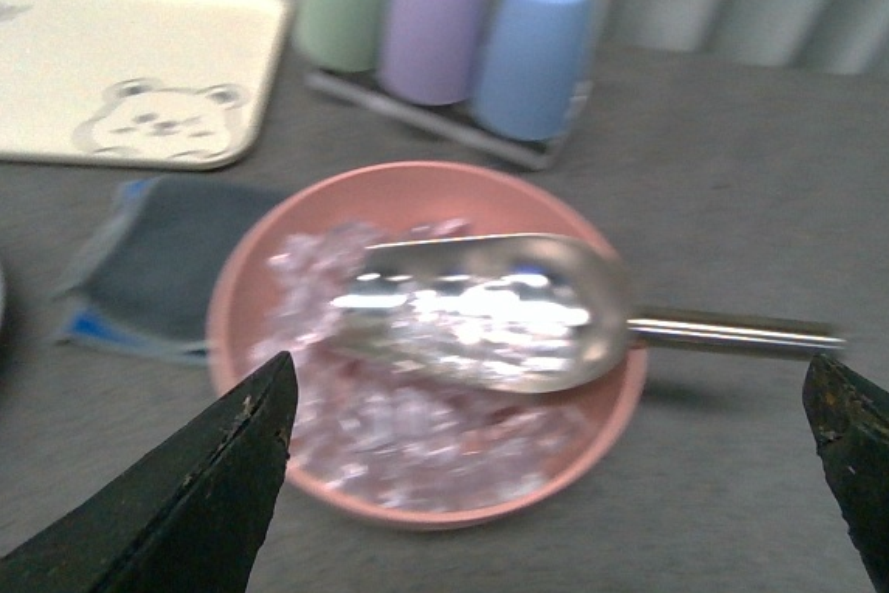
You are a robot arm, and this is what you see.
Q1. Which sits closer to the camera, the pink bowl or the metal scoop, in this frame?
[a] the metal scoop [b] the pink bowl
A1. a

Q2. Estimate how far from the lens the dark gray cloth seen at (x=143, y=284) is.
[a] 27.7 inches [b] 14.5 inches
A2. b

